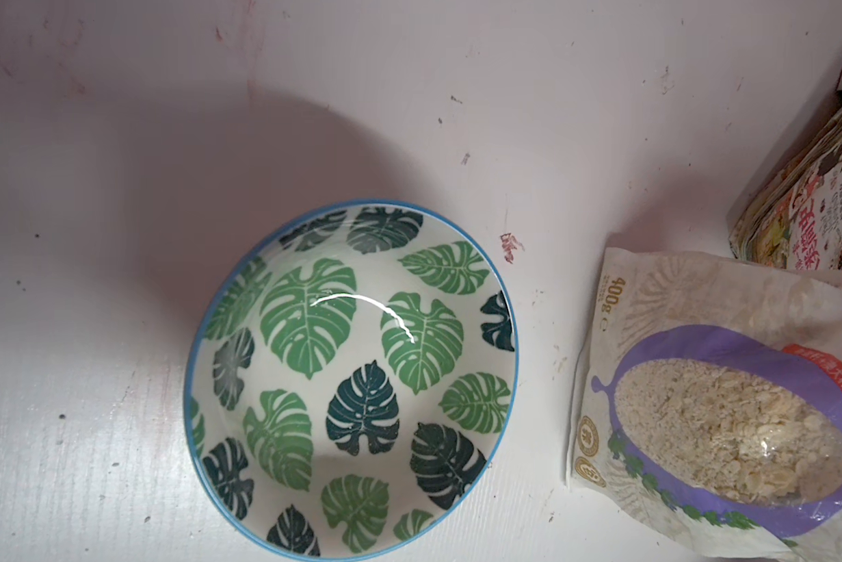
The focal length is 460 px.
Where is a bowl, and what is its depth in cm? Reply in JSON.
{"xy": [352, 372], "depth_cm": 20.3}
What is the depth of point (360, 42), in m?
0.190
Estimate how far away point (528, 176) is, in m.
0.247
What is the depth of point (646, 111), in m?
0.284
